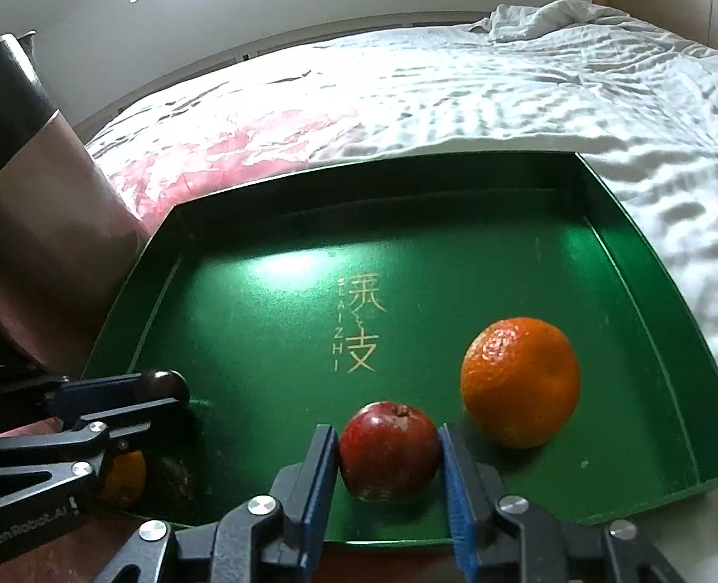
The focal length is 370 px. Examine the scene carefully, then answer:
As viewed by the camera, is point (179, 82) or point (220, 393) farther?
point (179, 82)

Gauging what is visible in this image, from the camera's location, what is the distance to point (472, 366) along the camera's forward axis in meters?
0.119

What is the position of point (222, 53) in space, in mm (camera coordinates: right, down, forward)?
(-707, -1235, 1522)

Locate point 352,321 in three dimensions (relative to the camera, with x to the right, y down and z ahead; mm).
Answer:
(-3, 15, 182)

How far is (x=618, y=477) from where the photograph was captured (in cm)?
10.2

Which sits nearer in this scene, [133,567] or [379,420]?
[133,567]

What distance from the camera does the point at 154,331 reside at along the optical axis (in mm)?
209

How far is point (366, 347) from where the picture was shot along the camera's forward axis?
170 mm

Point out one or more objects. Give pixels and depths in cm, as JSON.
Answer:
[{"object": "plum", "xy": [170, 384], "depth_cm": 15.3}, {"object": "red apple", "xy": [389, 458], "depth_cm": 9.8}, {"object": "green tray", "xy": [397, 188], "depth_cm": 24.5}]

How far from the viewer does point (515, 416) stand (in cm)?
10.5

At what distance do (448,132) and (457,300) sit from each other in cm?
20.7

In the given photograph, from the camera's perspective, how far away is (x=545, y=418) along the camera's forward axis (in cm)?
10.3

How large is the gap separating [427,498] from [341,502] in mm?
32

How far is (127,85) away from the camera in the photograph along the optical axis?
1535 mm

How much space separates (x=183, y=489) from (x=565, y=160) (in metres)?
0.291

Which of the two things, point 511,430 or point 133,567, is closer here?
point 133,567

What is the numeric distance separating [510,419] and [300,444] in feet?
0.275

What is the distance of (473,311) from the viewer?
17.3cm
